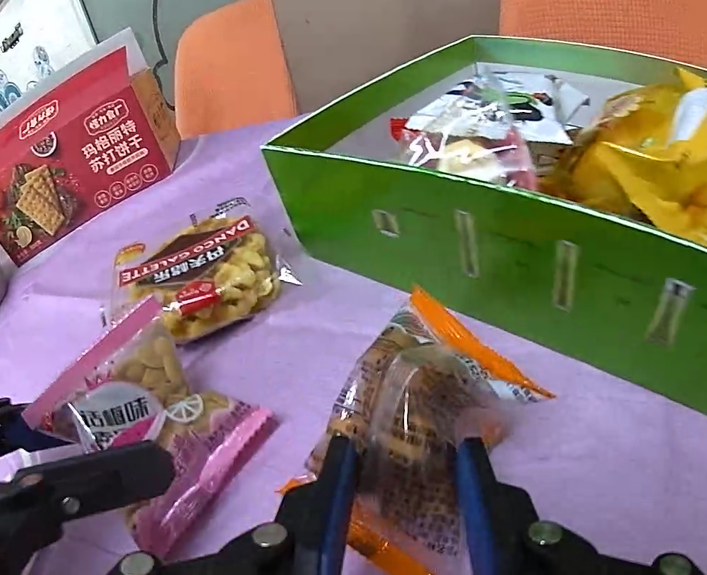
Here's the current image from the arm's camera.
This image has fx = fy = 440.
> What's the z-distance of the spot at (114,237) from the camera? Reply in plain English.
I'd say 35.6 cm.
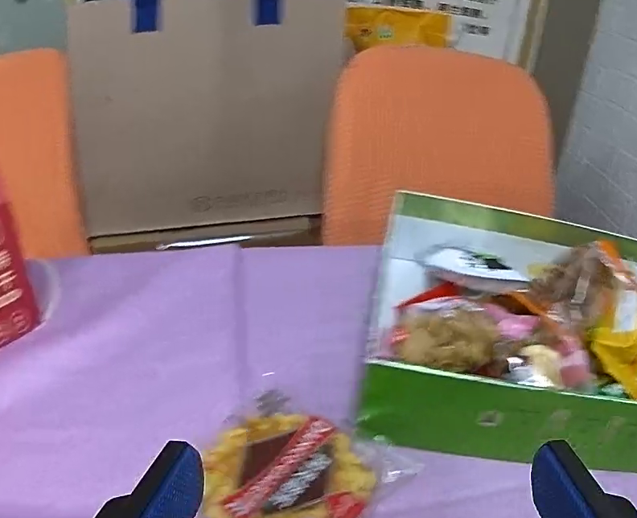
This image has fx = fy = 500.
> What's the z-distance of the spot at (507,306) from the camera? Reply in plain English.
I'd say 31.0 cm.
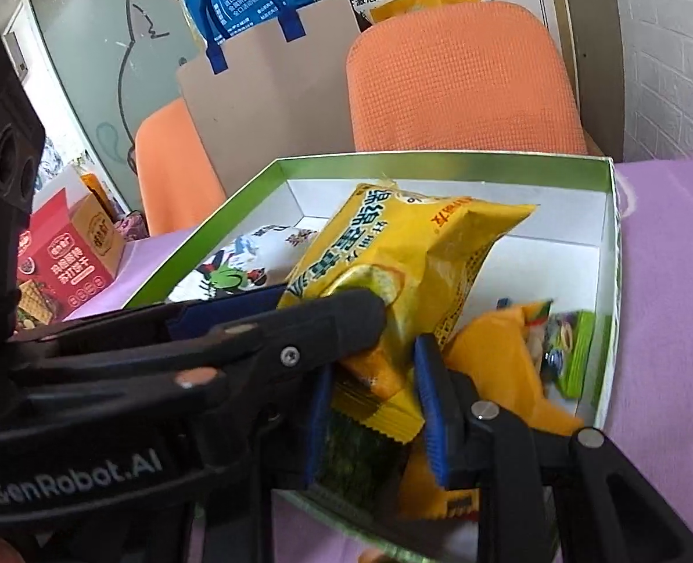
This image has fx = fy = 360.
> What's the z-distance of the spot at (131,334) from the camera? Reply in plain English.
I'd say 11.5 cm.
